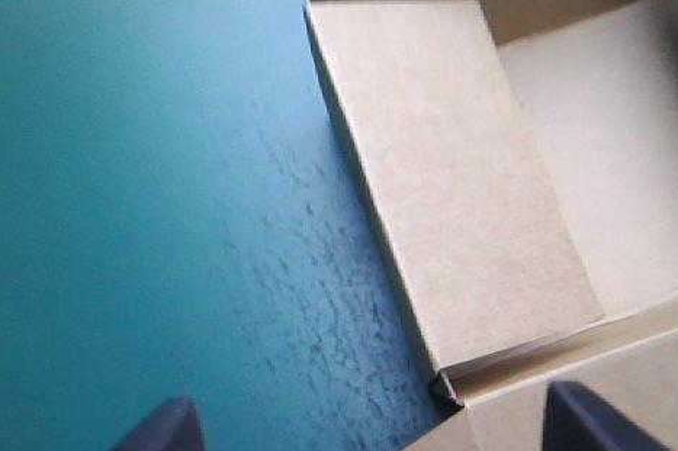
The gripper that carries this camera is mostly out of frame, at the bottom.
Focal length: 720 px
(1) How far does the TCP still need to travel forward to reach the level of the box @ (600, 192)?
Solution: 29.3 cm
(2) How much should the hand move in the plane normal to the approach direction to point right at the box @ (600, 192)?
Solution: right 13.5 cm, down 4.0 cm
